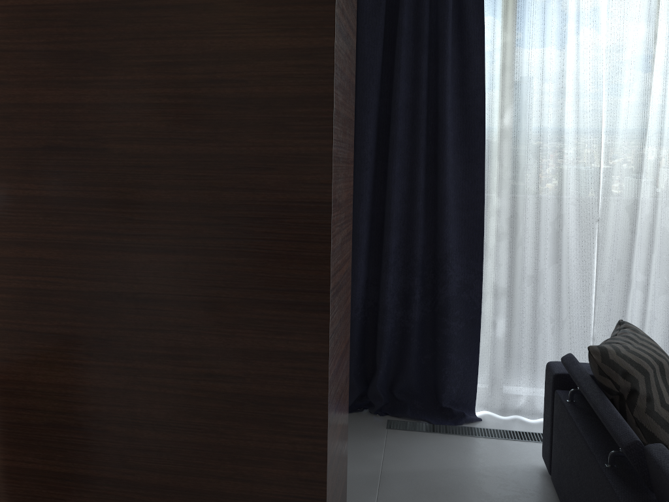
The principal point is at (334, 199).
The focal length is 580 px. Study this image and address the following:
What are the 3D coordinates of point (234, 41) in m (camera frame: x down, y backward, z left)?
(-0.44, -1.59, 0.28)

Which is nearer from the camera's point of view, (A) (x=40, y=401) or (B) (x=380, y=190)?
(A) (x=40, y=401)

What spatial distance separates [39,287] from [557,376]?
2.09 metres

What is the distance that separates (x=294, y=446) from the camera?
1.63m

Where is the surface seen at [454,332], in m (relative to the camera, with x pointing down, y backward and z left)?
(0.73, -3.16, -0.66)

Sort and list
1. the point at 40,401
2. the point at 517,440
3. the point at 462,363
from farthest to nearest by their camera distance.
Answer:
the point at 462,363 > the point at 517,440 > the point at 40,401

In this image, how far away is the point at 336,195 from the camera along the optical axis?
165 centimetres

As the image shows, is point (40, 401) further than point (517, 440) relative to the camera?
No

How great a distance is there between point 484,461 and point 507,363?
2.02 ft

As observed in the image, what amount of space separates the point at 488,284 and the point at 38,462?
2303mm

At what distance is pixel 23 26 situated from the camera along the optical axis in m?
1.69

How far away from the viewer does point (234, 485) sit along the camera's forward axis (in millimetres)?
1666

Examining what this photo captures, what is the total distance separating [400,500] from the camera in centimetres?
241

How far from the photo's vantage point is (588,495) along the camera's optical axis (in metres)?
1.96

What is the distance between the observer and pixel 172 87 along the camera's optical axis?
5.35ft

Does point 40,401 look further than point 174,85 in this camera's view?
Yes

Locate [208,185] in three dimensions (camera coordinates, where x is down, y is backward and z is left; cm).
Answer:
(-4, -163, 35)

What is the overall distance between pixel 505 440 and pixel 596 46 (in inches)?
82.6

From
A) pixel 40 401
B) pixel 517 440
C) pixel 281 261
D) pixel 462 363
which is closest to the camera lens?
pixel 281 261

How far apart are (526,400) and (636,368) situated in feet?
3.95

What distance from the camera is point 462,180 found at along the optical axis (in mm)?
3135

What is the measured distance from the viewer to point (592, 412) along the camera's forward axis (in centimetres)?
226

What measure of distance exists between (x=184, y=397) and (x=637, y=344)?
1709mm
